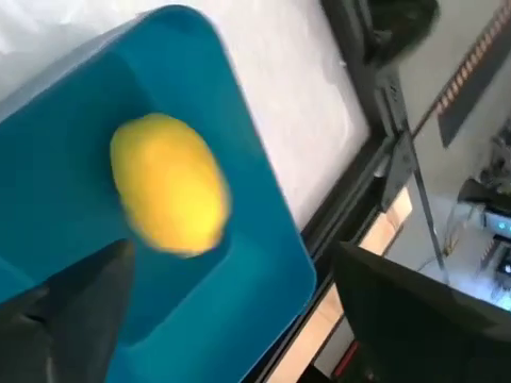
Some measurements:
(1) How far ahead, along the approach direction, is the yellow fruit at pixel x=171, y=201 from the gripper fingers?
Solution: About 3.7 centimeters
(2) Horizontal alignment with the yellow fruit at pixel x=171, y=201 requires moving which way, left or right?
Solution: Left
